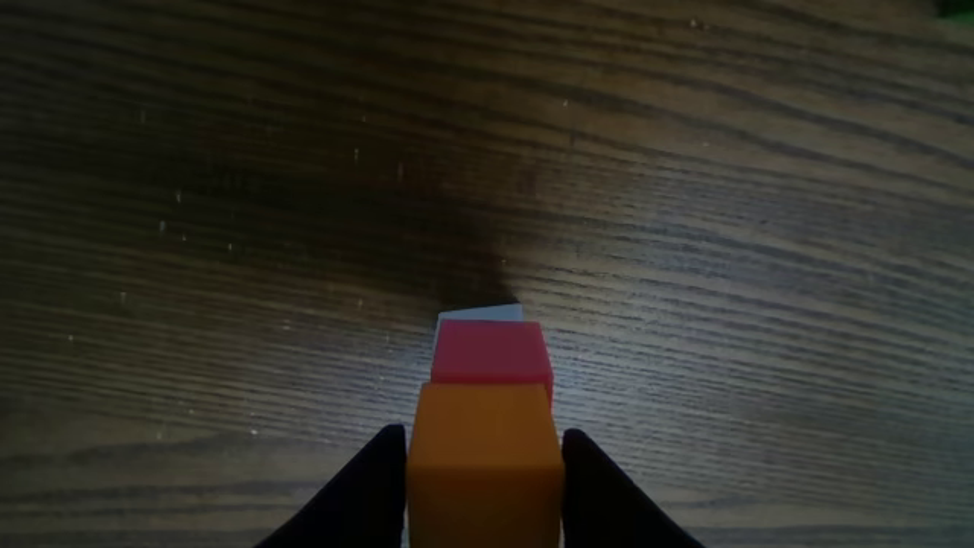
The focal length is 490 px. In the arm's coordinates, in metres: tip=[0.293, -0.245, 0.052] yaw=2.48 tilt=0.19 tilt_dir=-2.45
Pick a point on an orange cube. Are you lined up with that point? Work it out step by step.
Orange cube: at (484, 466)
Spot straight below the gripper: (478, 457)
Offset right in the picture ≈ 0.001 m
Offset up in the picture ≈ 0.010 m
Picture right, in the arm's axes = (cos(yaw), sin(yaw)) = (cos(2.48), sin(2.48)) = (-0.789, 0.614)
Picture up, in the arm's axes = (-sin(yaw), cos(yaw)) = (-0.614, -0.789)
Move = offset right * picture right + offset up * picture up = 0.001 * (-0.789, 0.614) + 0.010 * (-0.614, -0.789) = (-0.007, -0.007) m
Goal = tip + move = (0.293, -0.245) + (-0.007, -0.007) = (0.286, -0.252) m
Length of the move = sqrt((-0.007)^2 + (-0.007)^2) = 0.010 m
Lined up (within 0.02 m)? 0.010 < 0.02, so yes
